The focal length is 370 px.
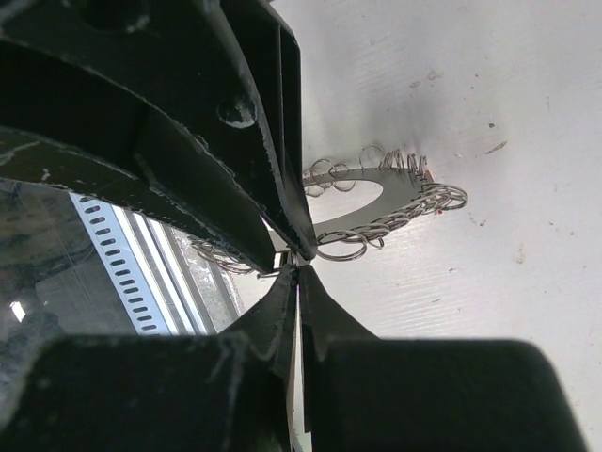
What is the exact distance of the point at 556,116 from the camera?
0.244 metres

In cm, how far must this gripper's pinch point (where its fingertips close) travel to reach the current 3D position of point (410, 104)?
17.1

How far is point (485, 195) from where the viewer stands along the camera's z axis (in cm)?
26.9

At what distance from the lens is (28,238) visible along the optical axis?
14.47 inches

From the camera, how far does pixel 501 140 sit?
255 mm

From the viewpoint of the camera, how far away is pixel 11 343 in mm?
423

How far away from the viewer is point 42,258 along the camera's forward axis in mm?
372

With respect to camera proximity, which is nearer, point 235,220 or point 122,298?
point 235,220

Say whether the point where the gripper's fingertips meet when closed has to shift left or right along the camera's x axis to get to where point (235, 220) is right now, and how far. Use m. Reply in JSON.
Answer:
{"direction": "left", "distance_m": 0.021}

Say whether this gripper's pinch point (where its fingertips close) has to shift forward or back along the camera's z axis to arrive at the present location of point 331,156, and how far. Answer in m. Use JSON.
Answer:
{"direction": "forward", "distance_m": 0.132}

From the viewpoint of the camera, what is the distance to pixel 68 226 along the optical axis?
0.355 meters

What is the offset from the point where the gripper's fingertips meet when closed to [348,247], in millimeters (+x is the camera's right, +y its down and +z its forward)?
(39, -2, 152)

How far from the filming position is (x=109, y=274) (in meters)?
0.363

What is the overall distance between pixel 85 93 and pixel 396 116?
226 millimetres

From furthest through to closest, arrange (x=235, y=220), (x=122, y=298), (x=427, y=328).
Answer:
(x=122, y=298) > (x=427, y=328) > (x=235, y=220)

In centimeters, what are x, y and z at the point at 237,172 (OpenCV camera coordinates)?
(-1.6, -1.4, 9.3)

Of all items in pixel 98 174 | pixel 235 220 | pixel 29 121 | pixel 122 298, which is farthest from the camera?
pixel 122 298

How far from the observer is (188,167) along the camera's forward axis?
10.5cm

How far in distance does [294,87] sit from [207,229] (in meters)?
0.059

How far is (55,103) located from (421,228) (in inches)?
10.23

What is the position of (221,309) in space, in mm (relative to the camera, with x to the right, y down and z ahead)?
(-78, 78, 352)

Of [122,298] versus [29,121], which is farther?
[122,298]

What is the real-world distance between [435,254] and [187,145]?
0.235m

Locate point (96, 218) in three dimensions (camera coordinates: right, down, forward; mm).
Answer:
(-196, -9, 345)

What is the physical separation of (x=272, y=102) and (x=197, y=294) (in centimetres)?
27.8

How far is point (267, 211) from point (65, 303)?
1.237 ft

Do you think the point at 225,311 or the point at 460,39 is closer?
the point at 460,39
